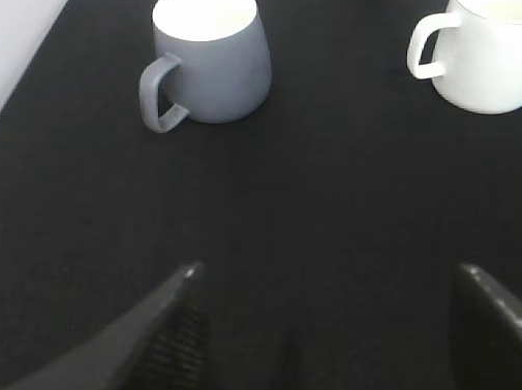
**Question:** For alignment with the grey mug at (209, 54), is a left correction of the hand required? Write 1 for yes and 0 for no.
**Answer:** 1

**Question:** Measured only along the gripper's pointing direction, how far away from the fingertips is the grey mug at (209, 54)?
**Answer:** 0.266 m

